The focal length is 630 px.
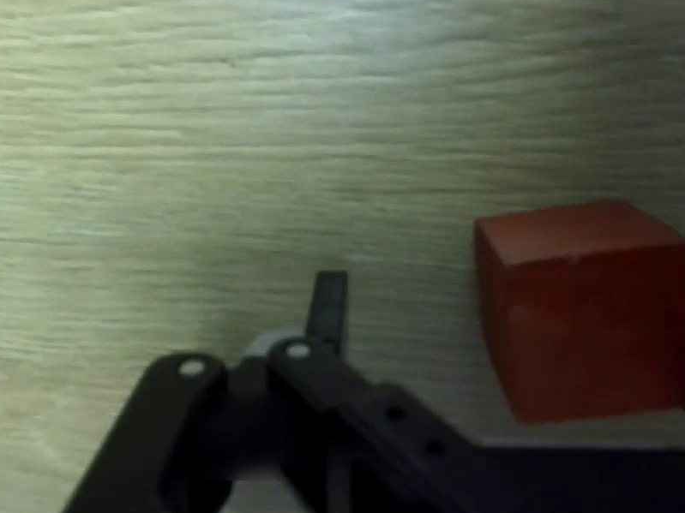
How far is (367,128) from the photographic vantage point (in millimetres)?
168

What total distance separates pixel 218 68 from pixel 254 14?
0.016 m

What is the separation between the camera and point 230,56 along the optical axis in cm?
16.4

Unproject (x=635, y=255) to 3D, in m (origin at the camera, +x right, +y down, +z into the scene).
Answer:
(0.063, 0.000, 0.133)

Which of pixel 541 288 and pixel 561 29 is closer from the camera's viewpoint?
pixel 541 288

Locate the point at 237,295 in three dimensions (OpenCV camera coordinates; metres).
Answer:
(-0.030, 0.011, 0.182)

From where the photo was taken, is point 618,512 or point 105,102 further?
point 105,102

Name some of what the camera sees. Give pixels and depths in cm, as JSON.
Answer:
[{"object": "orange block", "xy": [589, 331], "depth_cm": 13.6}]

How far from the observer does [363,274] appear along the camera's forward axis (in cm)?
17.9

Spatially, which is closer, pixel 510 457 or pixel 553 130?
pixel 510 457

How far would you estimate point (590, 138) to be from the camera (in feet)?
0.546

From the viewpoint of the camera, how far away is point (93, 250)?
0.180 m

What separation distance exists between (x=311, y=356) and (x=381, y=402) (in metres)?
0.025

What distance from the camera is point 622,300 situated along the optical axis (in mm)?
134

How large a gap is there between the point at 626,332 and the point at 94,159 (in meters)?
0.142

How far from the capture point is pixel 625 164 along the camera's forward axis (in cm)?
16.7

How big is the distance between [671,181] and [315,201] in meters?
0.097

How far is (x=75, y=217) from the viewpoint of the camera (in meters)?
0.178
